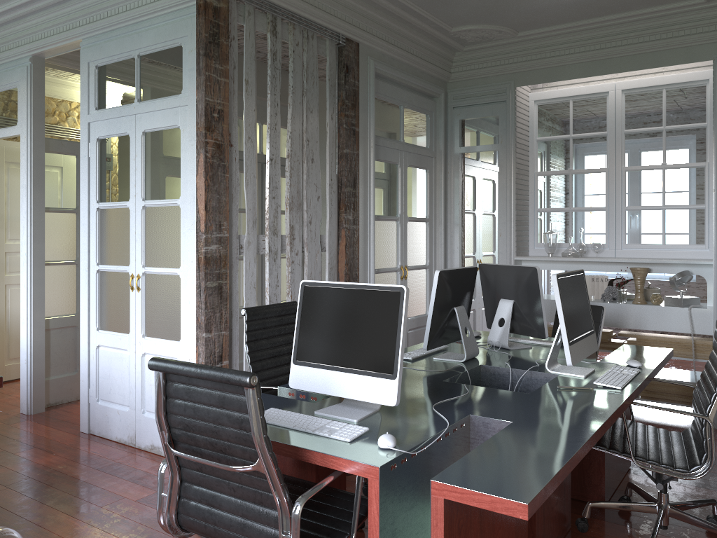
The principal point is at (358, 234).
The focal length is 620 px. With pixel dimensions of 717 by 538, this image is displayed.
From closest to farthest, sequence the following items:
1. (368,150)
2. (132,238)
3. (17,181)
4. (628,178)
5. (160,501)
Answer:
(160,501) < (132,238) < (368,150) < (628,178) < (17,181)

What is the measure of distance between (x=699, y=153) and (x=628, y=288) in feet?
12.6

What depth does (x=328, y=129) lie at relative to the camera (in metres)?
4.26

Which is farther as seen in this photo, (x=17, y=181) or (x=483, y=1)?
(x=17, y=181)

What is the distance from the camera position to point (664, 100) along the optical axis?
4.98 m

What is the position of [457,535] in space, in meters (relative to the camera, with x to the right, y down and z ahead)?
(0.28, 0.84, 1.73)

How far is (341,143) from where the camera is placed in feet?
14.3

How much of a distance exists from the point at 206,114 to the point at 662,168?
3.65 m

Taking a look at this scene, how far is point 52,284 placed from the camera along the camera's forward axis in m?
5.05

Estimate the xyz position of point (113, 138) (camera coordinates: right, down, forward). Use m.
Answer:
(-1.66, -0.65, 4.21)

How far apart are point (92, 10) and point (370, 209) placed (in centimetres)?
233

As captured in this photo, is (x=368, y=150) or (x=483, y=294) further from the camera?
(x=368, y=150)

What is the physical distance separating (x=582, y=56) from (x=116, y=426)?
4.42 meters

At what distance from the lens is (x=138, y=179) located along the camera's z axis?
4033 millimetres

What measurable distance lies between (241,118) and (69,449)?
3.07 meters

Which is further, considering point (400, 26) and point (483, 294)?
point (400, 26)

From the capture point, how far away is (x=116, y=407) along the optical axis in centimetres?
418

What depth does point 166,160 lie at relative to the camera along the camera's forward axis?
12.8 feet

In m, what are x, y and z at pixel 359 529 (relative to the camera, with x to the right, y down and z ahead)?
(0.00, 1.40, 2.93)

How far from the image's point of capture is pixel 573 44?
493 cm

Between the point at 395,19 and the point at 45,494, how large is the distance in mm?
3795

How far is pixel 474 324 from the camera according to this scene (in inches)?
249

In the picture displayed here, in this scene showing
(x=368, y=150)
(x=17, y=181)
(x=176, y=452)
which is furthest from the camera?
(x=17, y=181)
